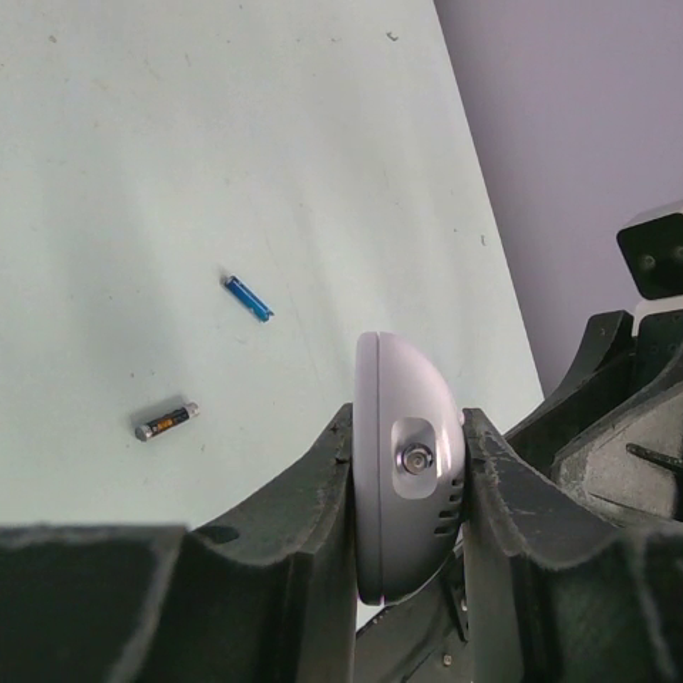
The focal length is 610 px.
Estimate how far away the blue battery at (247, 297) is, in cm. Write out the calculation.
True span ≈ 4.3 cm
Edge pixels: (227, 278), (269, 318)
Span in pixels = √((269 − 227)² + (318 − 278)²) = 58 px
Distance from the camera = focal length × true span / span in pixels = 610 × 4.3 / 58 = 45.2 cm
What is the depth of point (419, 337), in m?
0.646
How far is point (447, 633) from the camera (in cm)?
57.0
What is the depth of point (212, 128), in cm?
47.4
